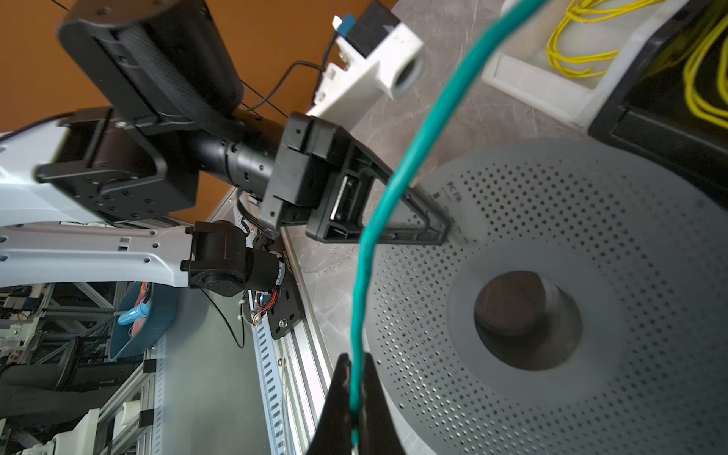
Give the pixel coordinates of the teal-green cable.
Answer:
(388, 202)

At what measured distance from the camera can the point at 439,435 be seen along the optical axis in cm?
16.5

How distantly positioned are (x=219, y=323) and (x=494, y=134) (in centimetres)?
56.7

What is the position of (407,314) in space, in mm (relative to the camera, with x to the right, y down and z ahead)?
(36, 61, 176)

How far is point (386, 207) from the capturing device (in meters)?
0.060

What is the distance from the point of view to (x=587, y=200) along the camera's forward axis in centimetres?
14.2

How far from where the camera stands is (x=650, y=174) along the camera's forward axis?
0.432 ft

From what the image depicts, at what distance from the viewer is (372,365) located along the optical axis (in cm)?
8.4

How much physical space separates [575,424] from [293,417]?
0.325m

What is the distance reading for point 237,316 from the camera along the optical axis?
48.8cm

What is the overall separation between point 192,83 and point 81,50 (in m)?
0.047

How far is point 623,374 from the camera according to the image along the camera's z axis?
5.25 inches

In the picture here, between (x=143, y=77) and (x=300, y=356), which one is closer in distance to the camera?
(x=143, y=77)

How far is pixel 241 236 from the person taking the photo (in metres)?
0.379

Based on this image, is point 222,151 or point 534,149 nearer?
point 534,149

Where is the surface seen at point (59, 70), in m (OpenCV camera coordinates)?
(-0.468, -0.221, 0.403)

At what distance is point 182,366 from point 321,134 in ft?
2.128

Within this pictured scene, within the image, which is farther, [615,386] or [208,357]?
[208,357]
